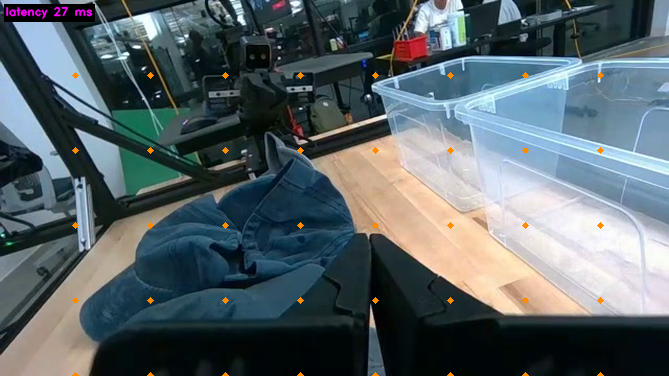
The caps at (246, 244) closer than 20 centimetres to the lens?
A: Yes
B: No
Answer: B
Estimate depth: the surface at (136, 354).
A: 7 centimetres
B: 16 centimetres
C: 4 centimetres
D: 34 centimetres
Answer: C
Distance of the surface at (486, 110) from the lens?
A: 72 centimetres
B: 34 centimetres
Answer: B
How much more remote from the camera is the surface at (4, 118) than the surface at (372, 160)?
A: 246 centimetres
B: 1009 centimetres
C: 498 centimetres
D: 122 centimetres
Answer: D
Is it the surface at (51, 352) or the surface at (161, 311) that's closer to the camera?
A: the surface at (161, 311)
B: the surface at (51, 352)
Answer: A
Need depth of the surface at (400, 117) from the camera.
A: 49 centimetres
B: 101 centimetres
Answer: A
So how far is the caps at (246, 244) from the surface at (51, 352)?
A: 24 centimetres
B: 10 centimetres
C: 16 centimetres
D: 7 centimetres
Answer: A
